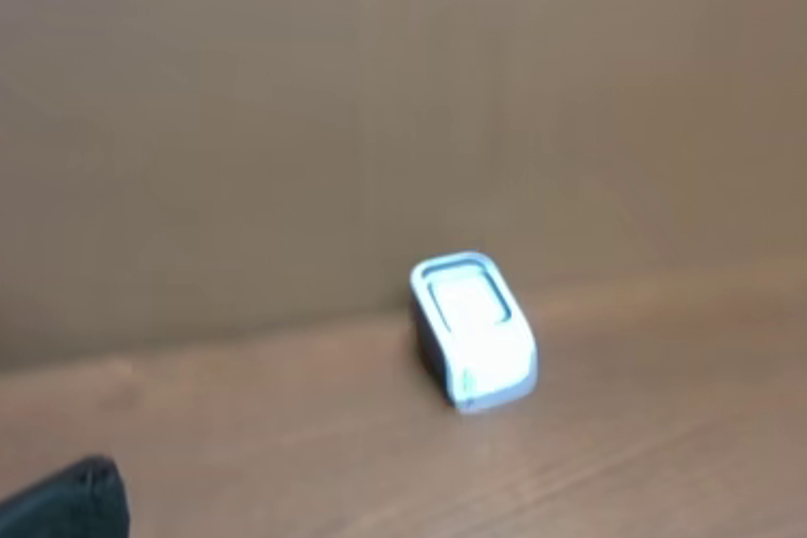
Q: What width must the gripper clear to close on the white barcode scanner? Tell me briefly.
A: 10.4 centimetres, roughly.
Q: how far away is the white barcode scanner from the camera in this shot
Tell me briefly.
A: Maybe 65.0 centimetres.
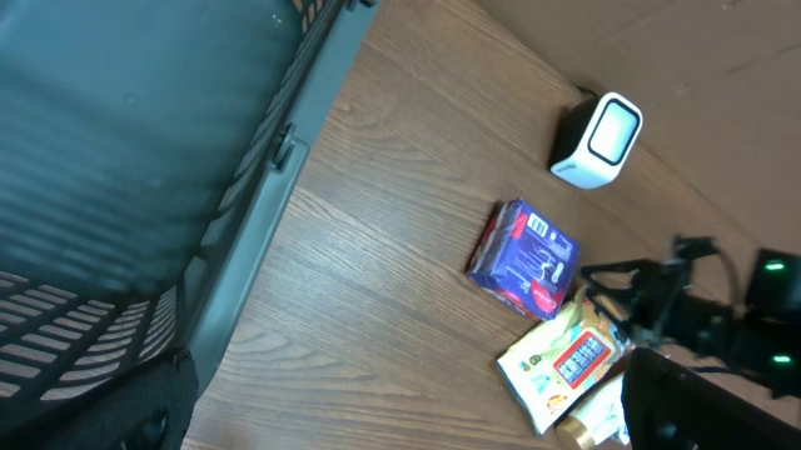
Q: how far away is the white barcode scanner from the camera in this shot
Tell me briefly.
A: Maybe 57.4 centimetres.
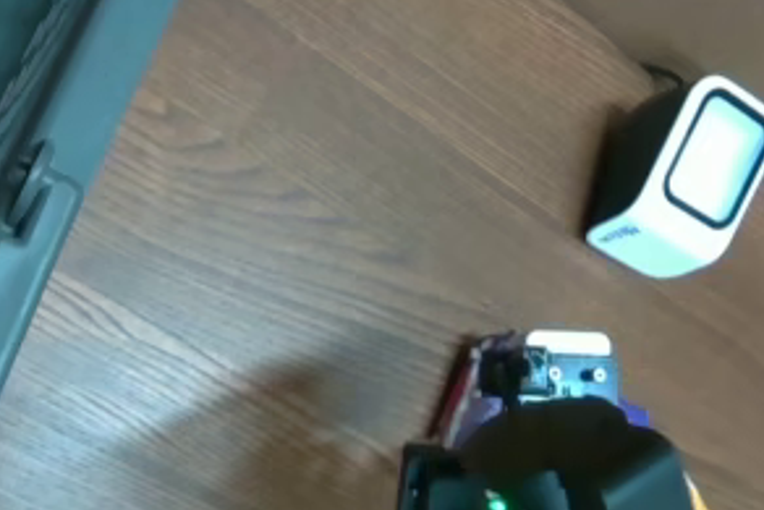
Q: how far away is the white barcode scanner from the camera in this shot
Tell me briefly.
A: Maybe 57.4 centimetres.
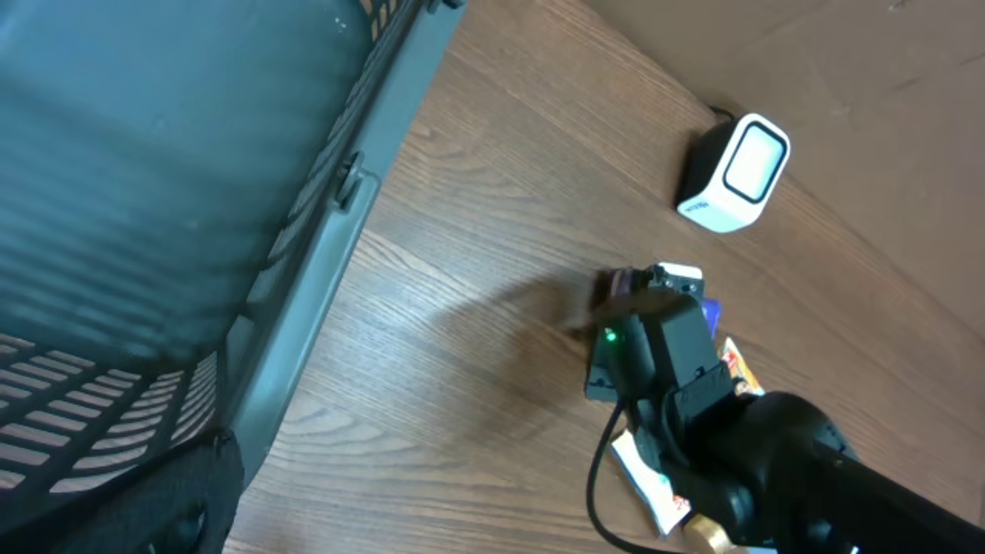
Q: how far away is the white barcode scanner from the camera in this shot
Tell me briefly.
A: Maybe 57.4 centimetres.
